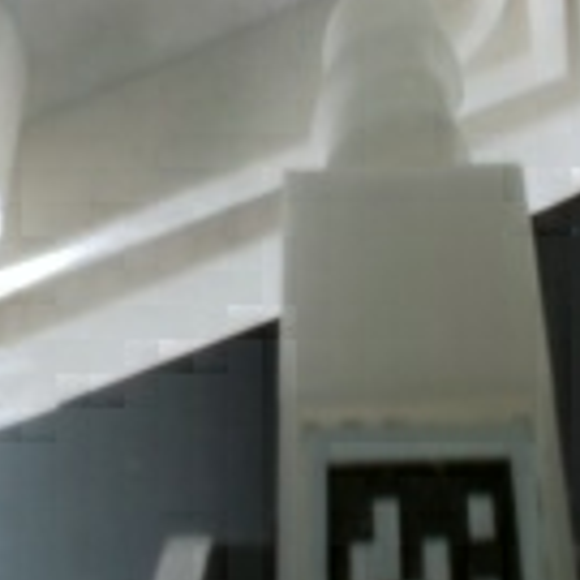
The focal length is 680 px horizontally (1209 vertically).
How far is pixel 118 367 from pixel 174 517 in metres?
0.132

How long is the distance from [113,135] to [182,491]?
0.492 ft

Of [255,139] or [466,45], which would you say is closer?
[466,45]

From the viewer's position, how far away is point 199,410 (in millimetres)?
271

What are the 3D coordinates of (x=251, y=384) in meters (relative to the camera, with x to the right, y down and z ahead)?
(-0.014, 0.020, 0.262)

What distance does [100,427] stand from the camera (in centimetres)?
27.8

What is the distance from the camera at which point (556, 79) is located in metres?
0.142

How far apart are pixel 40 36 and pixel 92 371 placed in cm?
5.4

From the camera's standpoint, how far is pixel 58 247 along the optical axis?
17.4cm

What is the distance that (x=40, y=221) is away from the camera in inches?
7.00

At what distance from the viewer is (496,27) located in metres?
0.140

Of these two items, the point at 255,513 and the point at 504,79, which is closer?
the point at 504,79

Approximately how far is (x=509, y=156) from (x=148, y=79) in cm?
9.1

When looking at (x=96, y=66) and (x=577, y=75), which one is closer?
(x=577, y=75)

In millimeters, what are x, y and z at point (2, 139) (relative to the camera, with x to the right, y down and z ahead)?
(-66, -20, 166)

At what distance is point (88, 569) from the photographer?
1.146ft

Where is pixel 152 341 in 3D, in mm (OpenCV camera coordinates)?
(-37, 8, 191)

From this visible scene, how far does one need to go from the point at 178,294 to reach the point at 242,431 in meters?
0.105

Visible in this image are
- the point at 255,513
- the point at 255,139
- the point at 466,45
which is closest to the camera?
the point at 466,45

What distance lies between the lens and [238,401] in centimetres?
26.9

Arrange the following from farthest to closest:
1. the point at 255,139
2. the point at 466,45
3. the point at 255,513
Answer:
the point at 255,513
the point at 255,139
the point at 466,45

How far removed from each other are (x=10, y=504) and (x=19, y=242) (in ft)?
0.506

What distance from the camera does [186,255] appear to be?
6.90 inches
